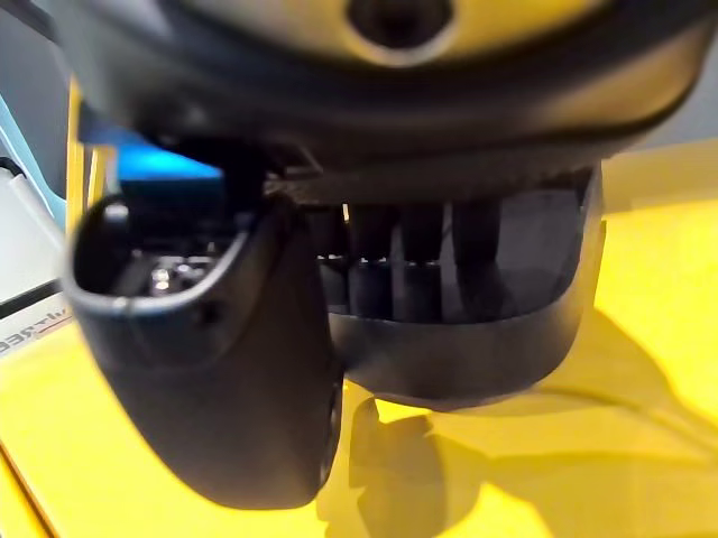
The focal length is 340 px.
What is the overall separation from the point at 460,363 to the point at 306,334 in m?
0.059

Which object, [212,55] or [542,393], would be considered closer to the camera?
[212,55]

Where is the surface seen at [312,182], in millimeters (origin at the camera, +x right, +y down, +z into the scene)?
(-10, -18, 66)

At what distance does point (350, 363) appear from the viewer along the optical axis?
10.6cm

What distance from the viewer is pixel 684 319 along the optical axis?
0.446ft

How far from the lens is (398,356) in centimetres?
10.4

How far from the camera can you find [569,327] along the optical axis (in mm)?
114

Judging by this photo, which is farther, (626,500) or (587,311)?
(587,311)

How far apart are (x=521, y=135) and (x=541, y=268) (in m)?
0.080

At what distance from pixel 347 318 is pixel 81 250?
6.7 cm

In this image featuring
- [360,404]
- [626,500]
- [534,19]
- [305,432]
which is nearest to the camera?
[534,19]

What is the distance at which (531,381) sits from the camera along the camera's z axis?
0.110m

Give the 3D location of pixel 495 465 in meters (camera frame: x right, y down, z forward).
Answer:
(0.043, 0.064, 0.113)

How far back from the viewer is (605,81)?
4.7cm

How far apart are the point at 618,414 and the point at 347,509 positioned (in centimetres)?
9.7

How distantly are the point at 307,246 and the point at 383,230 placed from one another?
0.186ft

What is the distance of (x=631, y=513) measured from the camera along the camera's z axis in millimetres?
96

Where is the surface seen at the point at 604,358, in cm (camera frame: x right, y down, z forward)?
(9.3, 3.3, 13.2)

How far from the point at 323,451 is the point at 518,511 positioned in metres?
0.072

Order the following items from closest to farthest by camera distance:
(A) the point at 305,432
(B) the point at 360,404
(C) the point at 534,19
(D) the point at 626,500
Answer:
(C) the point at 534,19
(A) the point at 305,432
(D) the point at 626,500
(B) the point at 360,404

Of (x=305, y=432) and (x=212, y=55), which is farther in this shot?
(x=305, y=432)

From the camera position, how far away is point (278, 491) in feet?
0.212

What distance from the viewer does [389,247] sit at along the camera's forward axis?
4.80 inches
